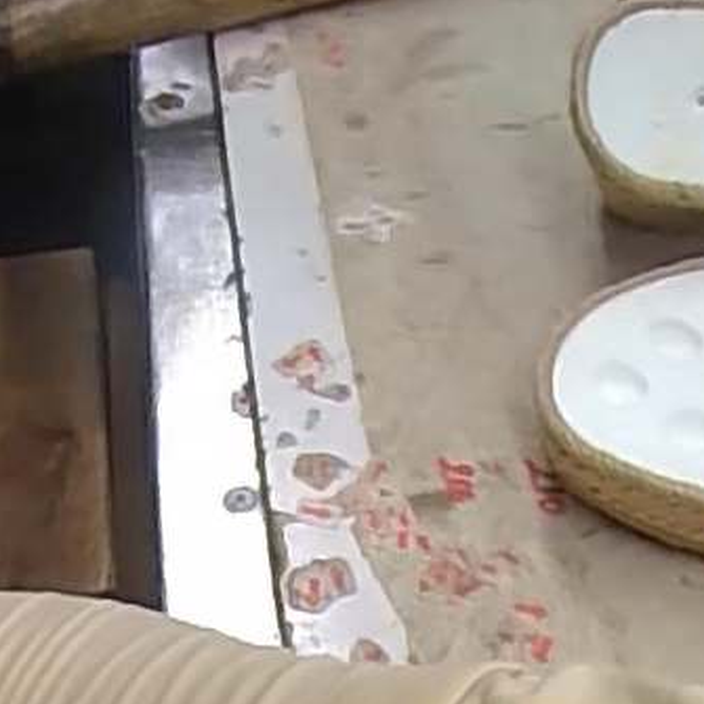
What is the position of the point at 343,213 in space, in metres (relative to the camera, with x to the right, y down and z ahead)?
(-0.002, -0.042, 0.394)

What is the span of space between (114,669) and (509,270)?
0.609 feet

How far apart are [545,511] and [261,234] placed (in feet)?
0.414

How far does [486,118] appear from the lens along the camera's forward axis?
43.4cm

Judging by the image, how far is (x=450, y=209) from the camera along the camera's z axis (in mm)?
398

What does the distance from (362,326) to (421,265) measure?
0.095 feet

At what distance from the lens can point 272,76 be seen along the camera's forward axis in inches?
17.56

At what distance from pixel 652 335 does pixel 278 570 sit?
108mm

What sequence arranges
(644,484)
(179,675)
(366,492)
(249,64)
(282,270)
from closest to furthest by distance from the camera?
1. (179,675)
2. (644,484)
3. (366,492)
4. (282,270)
5. (249,64)

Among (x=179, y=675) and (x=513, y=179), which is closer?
(x=179, y=675)

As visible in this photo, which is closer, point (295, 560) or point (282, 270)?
point (295, 560)

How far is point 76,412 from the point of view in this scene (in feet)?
2.390

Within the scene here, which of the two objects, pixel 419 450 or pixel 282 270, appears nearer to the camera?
pixel 419 450

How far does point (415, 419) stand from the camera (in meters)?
0.337

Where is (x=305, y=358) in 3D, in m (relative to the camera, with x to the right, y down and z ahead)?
(-0.013, 0.002, 0.355)

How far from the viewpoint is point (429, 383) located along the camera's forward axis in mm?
347

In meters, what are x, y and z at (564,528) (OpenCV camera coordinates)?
(0.052, 0.043, 0.314)

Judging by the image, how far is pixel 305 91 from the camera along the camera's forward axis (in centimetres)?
44.3

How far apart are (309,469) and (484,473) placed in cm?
4.4

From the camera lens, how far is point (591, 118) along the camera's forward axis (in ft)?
1.077

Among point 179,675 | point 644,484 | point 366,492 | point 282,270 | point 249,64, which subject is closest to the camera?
point 179,675

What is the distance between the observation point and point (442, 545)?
31.1cm

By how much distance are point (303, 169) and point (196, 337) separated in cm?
6.4
